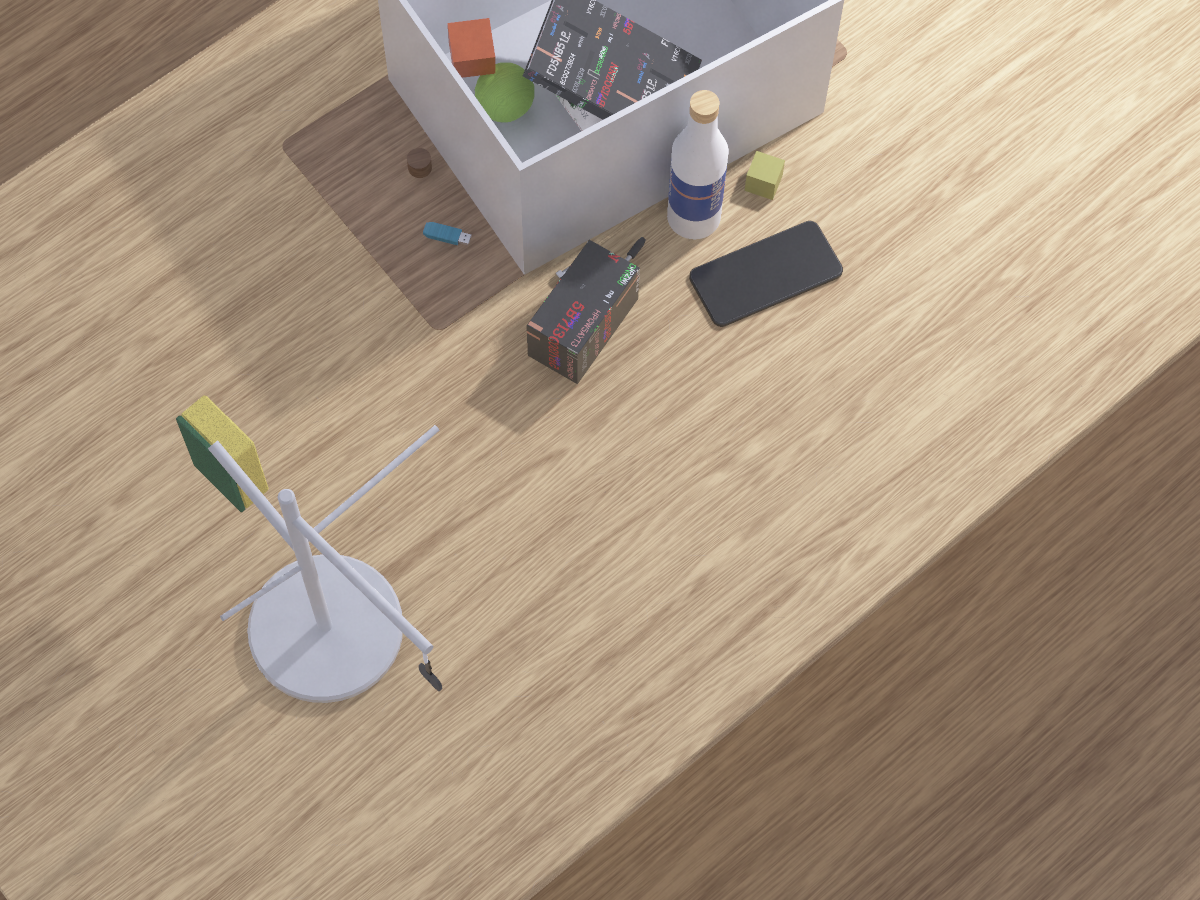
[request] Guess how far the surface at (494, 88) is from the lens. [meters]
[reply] 2.50m
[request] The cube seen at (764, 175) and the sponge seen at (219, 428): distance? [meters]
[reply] 0.71m
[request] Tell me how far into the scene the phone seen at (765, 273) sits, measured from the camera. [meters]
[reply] 2.48m
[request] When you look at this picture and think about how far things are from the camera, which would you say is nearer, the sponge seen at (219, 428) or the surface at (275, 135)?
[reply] the sponge seen at (219, 428)
